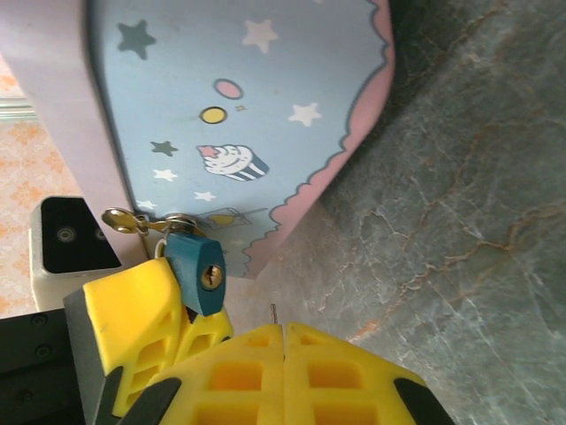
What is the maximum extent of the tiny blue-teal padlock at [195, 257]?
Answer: Approx. 2.5 cm.
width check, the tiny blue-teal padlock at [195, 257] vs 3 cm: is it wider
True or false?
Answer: False.
